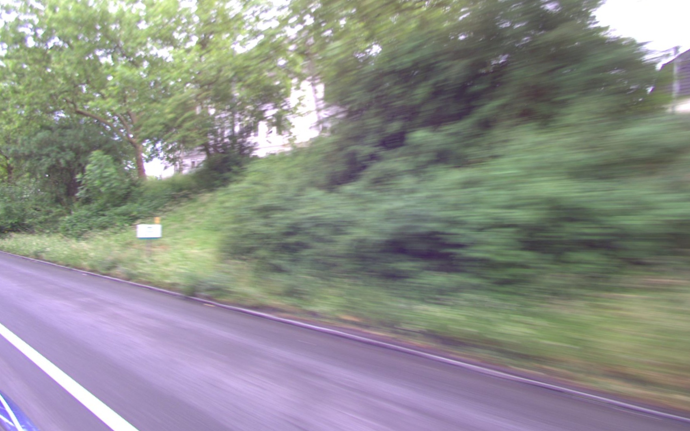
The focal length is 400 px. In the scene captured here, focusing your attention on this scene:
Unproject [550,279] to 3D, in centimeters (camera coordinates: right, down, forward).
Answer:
(252, 76, 508)

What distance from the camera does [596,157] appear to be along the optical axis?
204 inches

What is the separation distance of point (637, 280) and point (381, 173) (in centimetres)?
504

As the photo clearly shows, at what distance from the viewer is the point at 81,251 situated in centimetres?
1376

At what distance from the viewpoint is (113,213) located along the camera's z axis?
1682 centimetres

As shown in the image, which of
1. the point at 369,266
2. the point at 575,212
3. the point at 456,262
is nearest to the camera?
the point at 575,212

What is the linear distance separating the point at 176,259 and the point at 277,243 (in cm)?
437

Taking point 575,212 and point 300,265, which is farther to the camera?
point 300,265

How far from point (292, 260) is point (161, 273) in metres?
4.16

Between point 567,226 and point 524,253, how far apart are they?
584 millimetres

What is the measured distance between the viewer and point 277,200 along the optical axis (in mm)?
8911

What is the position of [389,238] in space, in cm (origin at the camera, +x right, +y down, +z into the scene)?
(66, 33, 608)

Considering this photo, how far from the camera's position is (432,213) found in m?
5.92

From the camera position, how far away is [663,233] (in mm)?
4519

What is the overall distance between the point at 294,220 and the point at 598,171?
4640 mm

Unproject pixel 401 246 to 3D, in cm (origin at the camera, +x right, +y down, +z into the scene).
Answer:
(87, 46, 631)

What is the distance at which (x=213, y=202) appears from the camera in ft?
52.1

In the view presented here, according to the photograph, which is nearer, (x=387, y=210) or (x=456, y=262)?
(x=456, y=262)

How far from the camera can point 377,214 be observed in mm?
6539

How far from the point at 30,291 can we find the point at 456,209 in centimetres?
917

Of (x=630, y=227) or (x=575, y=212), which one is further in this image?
(x=575, y=212)

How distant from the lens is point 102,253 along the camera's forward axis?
12.8 m

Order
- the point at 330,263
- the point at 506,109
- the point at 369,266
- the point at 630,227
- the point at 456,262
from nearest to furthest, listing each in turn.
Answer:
1. the point at 630,227
2. the point at 456,262
3. the point at 369,266
4. the point at 330,263
5. the point at 506,109
